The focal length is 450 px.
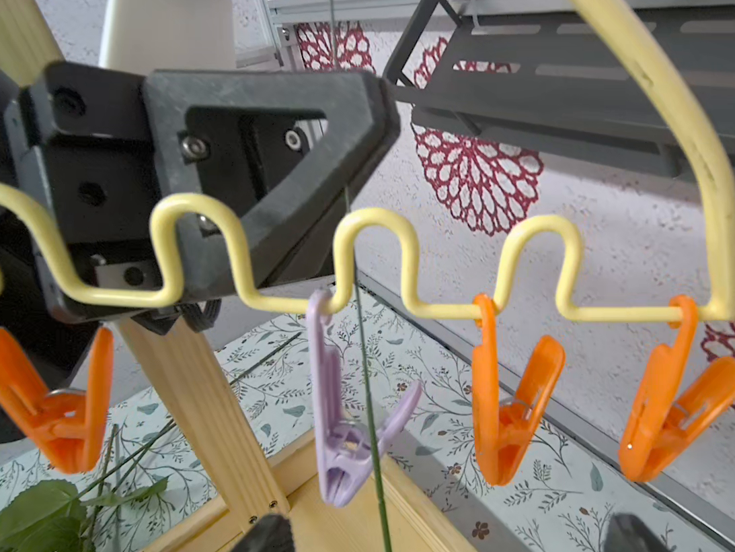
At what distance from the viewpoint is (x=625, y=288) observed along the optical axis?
396 millimetres

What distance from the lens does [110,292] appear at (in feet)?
0.488

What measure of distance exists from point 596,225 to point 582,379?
0.187 meters

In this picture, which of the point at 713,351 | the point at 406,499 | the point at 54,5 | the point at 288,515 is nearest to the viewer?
the point at 713,351

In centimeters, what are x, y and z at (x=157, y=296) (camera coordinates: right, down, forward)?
(-6.0, 0.6, 14.7)

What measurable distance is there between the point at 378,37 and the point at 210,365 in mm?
405

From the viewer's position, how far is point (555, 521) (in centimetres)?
40.8

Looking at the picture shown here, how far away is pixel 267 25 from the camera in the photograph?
0.732 meters

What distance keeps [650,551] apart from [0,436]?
259 millimetres

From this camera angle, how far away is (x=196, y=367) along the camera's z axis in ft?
1.287

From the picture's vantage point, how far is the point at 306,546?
1.507 ft

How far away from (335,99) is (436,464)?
1.484 ft

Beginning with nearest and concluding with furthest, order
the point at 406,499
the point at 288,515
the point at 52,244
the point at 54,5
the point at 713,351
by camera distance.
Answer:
the point at 52,244
the point at 713,351
the point at 406,499
the point at 288,515
the point at 54,5

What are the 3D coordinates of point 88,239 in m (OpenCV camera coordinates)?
(-0.079, -0.010, 0.148)

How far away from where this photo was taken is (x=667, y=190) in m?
0.325

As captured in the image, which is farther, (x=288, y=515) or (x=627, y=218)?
(x=288, y=515)

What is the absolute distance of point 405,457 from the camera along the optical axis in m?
0.517

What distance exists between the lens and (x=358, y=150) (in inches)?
4.94

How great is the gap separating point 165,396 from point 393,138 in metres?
0.331

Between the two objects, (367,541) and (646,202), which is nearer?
(646,202)

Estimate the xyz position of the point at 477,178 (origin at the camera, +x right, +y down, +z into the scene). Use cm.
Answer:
(13.1, -10.7, 51.5)

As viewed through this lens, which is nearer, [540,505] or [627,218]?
[627,218]

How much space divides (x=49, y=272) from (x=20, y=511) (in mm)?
514
